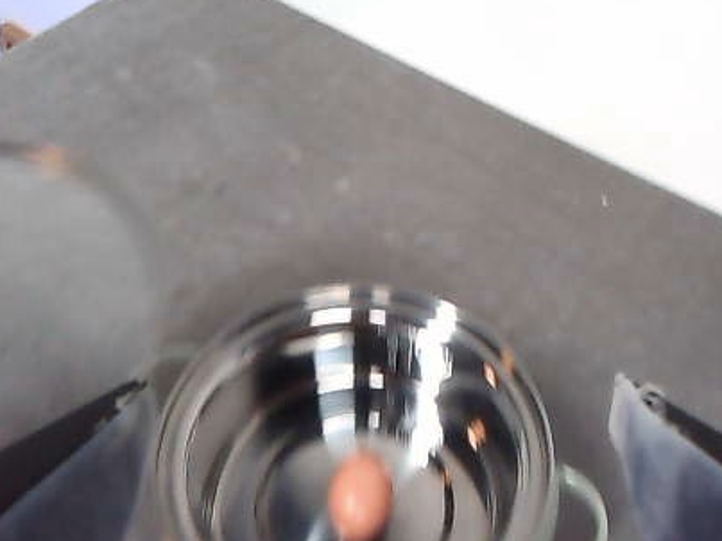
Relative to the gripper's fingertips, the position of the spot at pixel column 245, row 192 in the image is higher.
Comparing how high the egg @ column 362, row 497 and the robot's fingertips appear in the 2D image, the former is lower.
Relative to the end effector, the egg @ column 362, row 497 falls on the left.
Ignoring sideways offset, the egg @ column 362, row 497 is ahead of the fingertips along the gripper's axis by 29.4cm.
